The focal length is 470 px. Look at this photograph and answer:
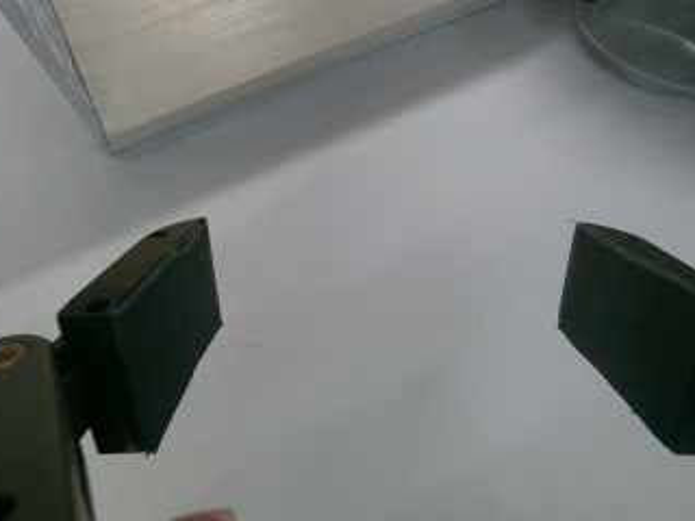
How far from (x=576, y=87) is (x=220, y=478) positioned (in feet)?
0.825

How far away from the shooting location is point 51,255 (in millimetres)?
206

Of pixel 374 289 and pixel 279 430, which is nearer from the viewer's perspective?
pixel 279 430

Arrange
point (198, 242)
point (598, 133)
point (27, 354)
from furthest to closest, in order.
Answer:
point (598, 133) → point (198, 242) → point (27, 354)

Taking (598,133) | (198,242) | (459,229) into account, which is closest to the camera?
(198,242)

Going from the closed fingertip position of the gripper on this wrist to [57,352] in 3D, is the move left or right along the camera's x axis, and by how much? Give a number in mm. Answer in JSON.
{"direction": "left", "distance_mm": 57}

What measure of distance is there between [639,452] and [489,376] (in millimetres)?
58

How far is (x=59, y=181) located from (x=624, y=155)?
273 millimetres

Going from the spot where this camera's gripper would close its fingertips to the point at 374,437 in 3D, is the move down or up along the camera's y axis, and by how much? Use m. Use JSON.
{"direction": "down", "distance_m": 0.058}

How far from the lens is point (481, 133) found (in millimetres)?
235

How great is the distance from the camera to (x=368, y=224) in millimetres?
212

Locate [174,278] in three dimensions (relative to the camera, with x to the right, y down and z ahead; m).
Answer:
(-0.032, 0.003, 0.089)

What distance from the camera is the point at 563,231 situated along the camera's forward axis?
0.686 ft

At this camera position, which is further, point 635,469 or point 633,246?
point 635,469

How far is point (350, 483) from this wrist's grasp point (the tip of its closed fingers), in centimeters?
8.9

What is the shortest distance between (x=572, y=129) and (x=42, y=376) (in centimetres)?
24.6

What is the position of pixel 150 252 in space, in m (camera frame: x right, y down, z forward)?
(-0.037, -0.001, 0.089)

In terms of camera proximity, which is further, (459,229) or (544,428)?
(459,229)

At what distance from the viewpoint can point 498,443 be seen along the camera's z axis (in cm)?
17.0

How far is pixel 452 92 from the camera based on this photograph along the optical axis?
247 mm

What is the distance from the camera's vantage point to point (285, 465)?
6.56 inches

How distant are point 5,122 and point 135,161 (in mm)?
76

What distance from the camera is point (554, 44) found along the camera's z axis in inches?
10.33

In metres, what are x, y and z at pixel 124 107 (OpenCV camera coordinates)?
(-0.107, -0.074, 0.228)

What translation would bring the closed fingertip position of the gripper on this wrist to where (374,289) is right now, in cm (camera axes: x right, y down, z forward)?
(-0.1, 0.6, 8.5)

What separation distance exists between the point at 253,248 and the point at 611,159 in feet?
0.581

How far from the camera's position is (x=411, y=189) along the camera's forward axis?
220mm
